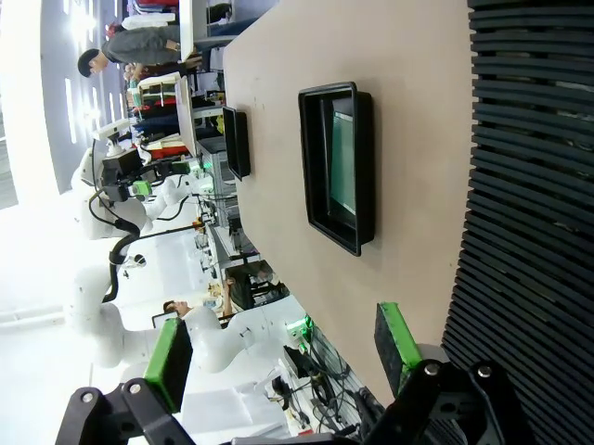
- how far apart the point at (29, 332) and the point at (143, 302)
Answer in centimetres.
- 265 cm.
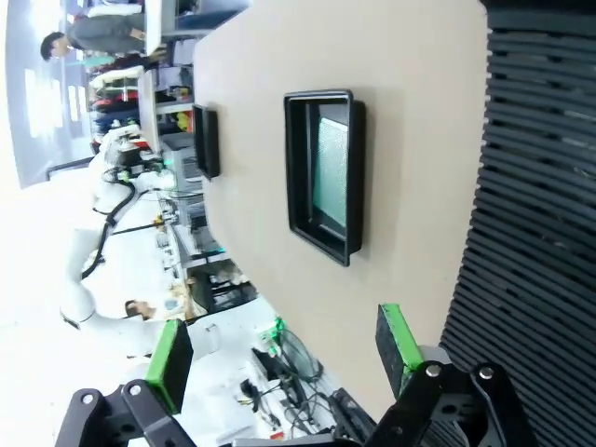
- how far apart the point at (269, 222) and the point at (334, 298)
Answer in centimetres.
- 21 cm.
